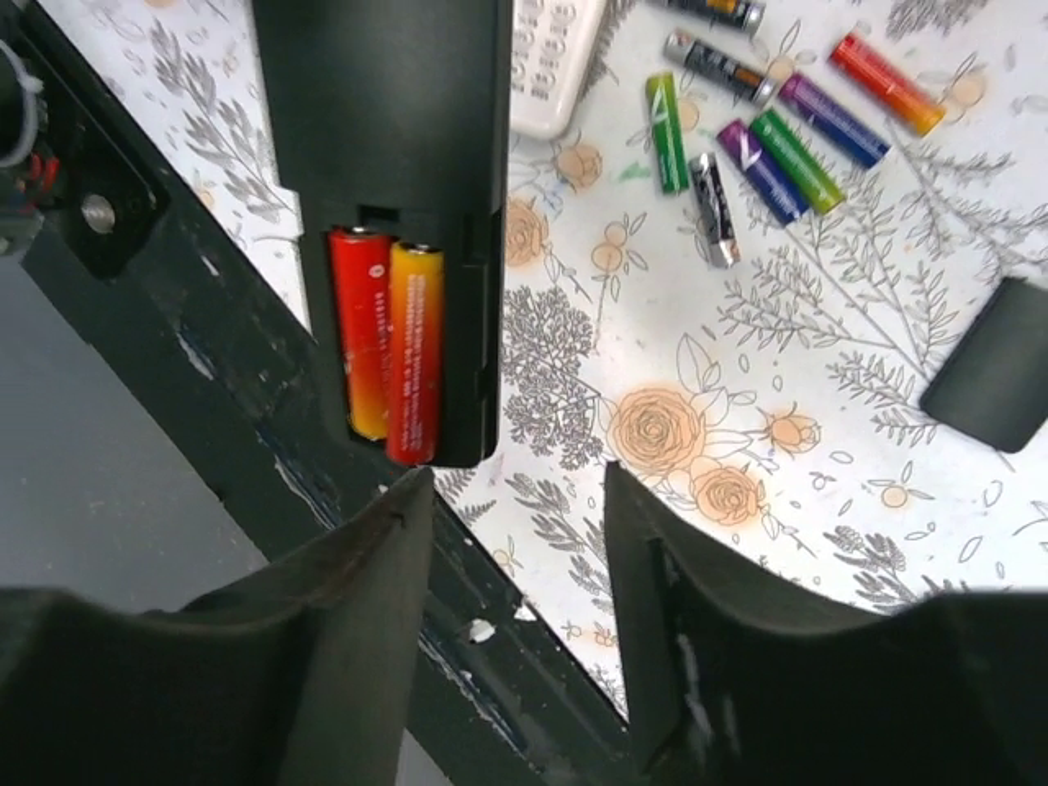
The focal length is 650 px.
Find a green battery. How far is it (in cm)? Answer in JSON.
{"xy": [770, 126], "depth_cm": 22.8}
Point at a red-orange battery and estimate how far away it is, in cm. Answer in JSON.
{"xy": [357, 249], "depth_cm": 10.9}
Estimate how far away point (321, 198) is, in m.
0.10
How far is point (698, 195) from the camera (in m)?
0.24
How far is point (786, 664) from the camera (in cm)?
4.8
